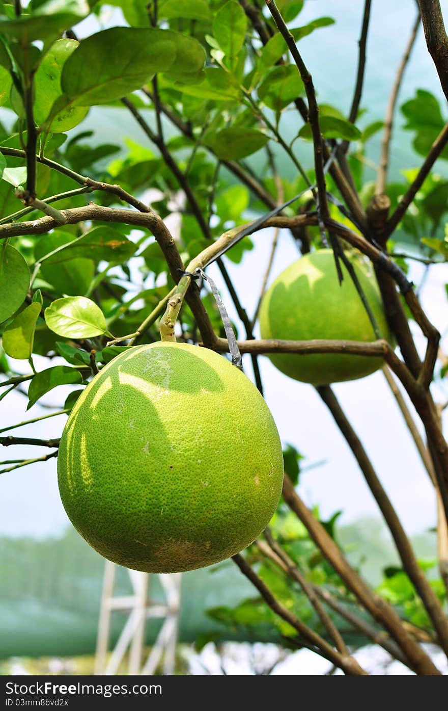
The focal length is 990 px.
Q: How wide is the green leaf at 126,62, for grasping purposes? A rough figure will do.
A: It measures about 42 mm.
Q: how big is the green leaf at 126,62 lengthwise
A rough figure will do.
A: Probably 91 mm.
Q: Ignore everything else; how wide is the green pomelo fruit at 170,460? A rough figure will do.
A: Close to 154 mm.
